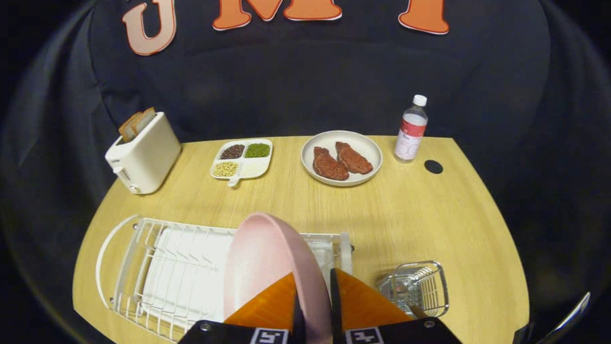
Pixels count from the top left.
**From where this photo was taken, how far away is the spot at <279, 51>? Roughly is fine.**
49cm.

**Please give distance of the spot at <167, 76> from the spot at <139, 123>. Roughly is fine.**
25cm.

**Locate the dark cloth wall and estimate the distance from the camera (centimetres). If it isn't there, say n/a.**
<310, 78>, 54cm

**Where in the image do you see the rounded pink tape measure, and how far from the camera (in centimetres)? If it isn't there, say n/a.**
n/a

